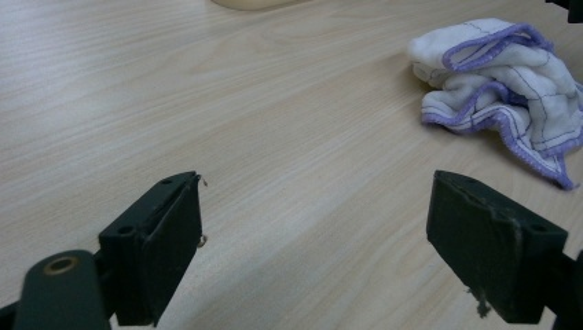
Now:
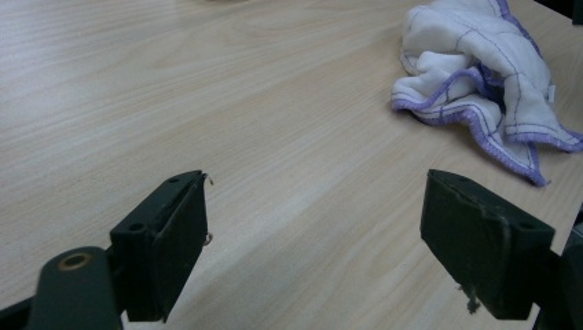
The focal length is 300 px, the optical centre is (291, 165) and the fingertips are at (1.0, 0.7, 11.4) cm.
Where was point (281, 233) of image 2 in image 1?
[312, 230]
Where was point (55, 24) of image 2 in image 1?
[100, 33]
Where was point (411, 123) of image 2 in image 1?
[439, 130]
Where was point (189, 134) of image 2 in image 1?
[223, 136]
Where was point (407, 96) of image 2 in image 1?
[437, 110]
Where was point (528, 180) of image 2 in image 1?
[556, 184]
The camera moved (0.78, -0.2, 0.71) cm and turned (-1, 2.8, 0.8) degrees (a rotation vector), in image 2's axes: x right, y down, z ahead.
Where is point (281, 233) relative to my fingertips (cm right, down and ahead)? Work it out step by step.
Same point in image 1: (312, 230)
Lens distortion: small
Corrected for the turn = (312, 230) rotated by (1, -2.8, -0.8) degrees = (298, 224)
Disparity in x = 298 - 281 = 17 px
Pixels from centre = 298 - 291 = 7 px
Depth = (focal length * move right - pixels from centre * move ahead) / disparity = (300 * 0.78 - 7 * 0.71) / 17 = (234 - 4.97) / 17 = 229.03 / 17 = 13.5 cm
Right of the camera = (x - centre x) * depth / focal length = (281 - 291) * 13.5 / 300 = -0.5 cm
Down from the camera = (y - centre y) * depth / focal length = (233 - 165) * 13.5 / 300 = 3.1 cm
From the fingertips = (right, down, depth) - fingertips = (-0.5, 3.1, 13.5) - (1.0, 0.7, 11.4) = (-1.5, 2.4, 2.1) cm
Between the fingers? no
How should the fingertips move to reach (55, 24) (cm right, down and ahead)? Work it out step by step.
Same point in image 1: (100, 33)
Lens distortion: small
Corrected for the turn = (100, 33) rotated by (1, -2.8, -0.8) degrees = (75, 25)
Disparity in x = 75 - 55 = 20 px
Pixels from centre = 75 - 291 = -216 px
Depth = (focal length * move right - pixels from centre * move ahead) / disparity = (300 * 0.78 - (-216) * 0.71) / 20 = (234 - (-153.36)) / 20 = 387.36 / 20 = 19.4 cm
Right of the camera ~ -15.5 cm
Down from the camera ~ -9.3 cm
From the fingertips = (right, down, depth) - fingertips = (-15.5, -9.3, 19.4) - (1.0, 0.7, 11.4) = (-16.5, -10.0, 8.0) cm
Between the fingers? no
